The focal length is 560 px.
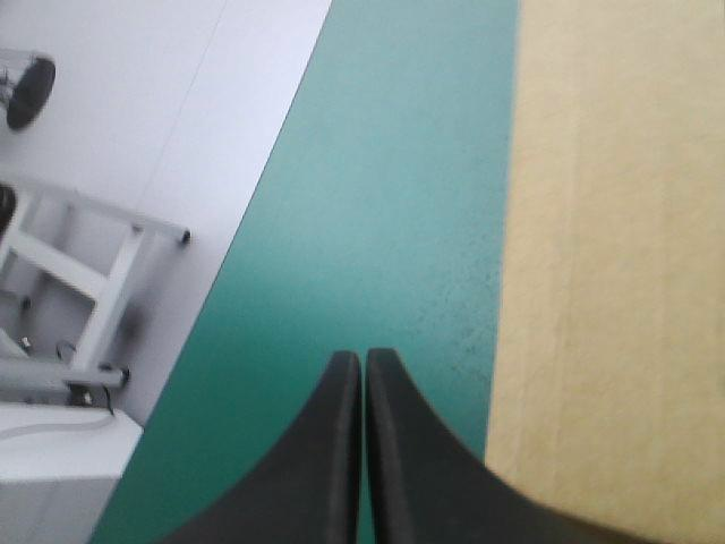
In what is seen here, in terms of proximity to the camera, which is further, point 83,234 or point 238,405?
point 83,234

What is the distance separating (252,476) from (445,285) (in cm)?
39.2

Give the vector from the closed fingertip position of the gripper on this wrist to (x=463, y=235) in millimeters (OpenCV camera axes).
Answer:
(85, -39, 338)

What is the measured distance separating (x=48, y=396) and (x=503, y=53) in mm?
1997

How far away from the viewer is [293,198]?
585 mm

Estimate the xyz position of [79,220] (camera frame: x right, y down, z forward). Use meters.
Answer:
(-1.081, -0.092, 2.197)

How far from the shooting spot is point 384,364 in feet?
0.354

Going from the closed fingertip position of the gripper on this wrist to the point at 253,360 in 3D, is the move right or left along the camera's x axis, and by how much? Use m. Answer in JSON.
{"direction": "left", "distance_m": 0.105}

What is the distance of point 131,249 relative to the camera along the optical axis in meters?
1.816

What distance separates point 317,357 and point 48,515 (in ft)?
4.899

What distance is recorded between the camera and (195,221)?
1.839 metres

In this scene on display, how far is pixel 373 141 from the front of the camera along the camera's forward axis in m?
0.542

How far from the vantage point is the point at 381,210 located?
513 millimetres

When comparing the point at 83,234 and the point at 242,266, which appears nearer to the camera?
the point at 242,266

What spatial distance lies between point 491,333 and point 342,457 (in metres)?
0.364

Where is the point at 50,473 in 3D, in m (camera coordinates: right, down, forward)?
(-0.849, 0.634, 1.565)

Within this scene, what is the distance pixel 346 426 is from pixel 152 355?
1.854m

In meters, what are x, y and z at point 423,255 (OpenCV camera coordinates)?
(0.055, 0.010, 0.475)

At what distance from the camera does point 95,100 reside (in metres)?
2.424

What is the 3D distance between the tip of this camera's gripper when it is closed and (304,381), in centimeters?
40.5

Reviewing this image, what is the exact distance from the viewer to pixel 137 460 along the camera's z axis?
60.7 centimetres

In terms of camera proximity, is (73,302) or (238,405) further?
(73,302)

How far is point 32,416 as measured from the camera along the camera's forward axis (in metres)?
1.780

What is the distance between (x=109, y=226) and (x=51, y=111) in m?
0.935

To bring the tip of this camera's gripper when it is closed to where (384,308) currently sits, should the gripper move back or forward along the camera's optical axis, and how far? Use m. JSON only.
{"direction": "forward", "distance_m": 0.363}
